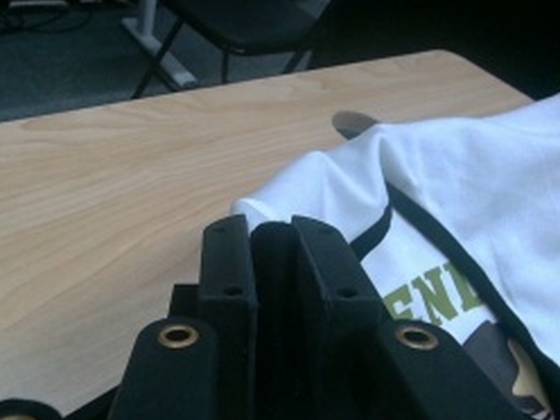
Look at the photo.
Straight-line distance, the spot at (127, 64) to the spot at (193, 161) in millimeters? approx. 1591 millimeters
Is the spot at (267, 14) more distant from the camera than 2000 millimeters? nope
Estimate the distance from the camera to the spot at (337, 57). Measure in millimeters. approx. 1134 millimeters
Check whether the spot at (193, 161) lies at a greater depth than the spot at (506, 129). yep
Which is closer: the spot at (186, 71), the spot at (484, 229)? the spot at (484, 229)
